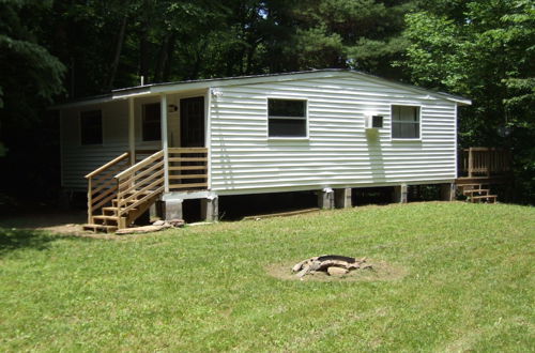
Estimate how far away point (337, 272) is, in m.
6.867
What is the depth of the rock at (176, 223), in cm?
1131.2
